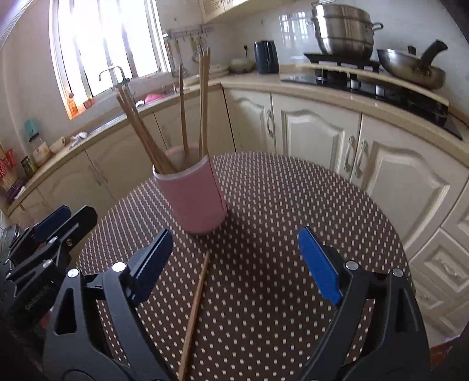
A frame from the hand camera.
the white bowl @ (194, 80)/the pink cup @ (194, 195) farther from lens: the white bowl
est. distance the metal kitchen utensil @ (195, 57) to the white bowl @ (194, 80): 0.36 meters
